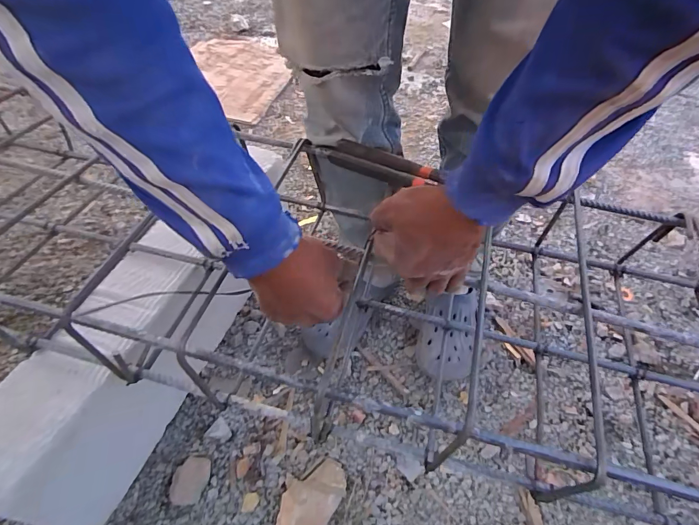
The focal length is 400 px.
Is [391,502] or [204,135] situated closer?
[204,135]

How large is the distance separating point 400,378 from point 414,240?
1.297 feet

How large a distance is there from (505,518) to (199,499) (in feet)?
1.374

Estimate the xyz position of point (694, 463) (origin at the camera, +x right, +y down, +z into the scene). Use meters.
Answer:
(0.531, 0.310, 0.584)

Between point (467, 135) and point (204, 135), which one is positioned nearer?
point (204, 135)

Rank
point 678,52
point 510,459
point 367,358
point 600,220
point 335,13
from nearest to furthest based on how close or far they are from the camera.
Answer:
1. point 678,52
2. point 335,13
3. point 510,459
4. point 367,358
5. point 600,220

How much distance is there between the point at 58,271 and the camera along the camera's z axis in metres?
0.789

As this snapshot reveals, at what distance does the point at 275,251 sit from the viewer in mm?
307

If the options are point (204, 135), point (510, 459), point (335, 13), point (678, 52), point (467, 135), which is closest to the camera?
point (678, 52)

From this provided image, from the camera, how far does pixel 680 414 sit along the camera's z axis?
0.637m

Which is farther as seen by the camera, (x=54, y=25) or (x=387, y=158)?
(x=387, y=158)

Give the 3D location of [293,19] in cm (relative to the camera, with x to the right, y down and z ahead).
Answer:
(-6.0, -26.0, 43.7)

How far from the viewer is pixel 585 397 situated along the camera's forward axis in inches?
25.66

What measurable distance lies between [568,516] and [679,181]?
993mm

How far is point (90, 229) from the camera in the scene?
2.816ft

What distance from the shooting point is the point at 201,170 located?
10.35 inches

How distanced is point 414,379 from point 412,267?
373 mm

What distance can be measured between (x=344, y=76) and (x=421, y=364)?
1.460 ft

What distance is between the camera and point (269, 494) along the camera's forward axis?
0.535 metres

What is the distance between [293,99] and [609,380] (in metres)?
1.142

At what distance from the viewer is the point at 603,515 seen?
54.0cm

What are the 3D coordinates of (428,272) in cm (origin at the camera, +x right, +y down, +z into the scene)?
(7.1, 0.9, 35.0)

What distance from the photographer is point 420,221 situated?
0.315 metres
